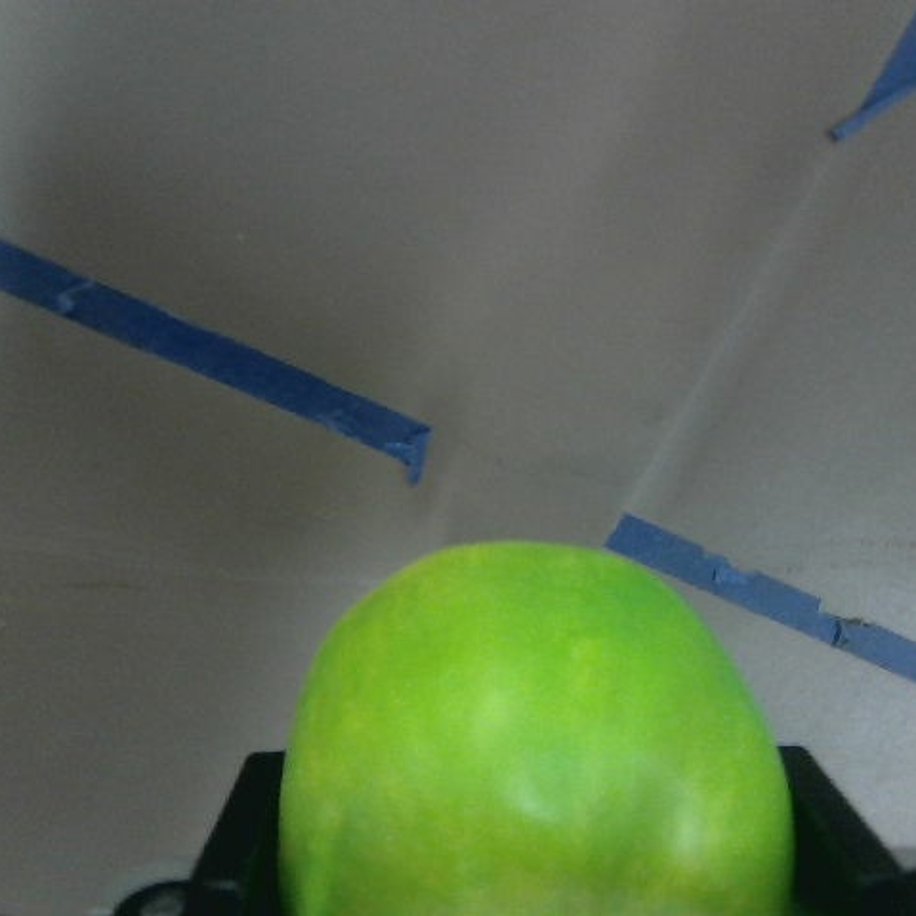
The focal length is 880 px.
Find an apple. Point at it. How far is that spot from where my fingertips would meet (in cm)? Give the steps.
Where the fingertips would meet: at (522, 778), depth ~ 16.0 cm
Apple: at (527, 735), depth ~ 12.8 cm
Ahead = object depth - fingertip depth = 12.8 - 16.0 = -3.2 cm
Right of the fingertips ~ -0.2 cm
Down from the fingertips ~ -1.8 cm
Total distance = sqrt(ahead**2 + right**2 + down**2) = sqrt((-3.2)**2 + (-0.2)**2 + (-1.8)**2) = 3.7 cm
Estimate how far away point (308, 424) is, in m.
0.200
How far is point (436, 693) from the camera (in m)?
0.133
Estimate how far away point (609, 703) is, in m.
0.133
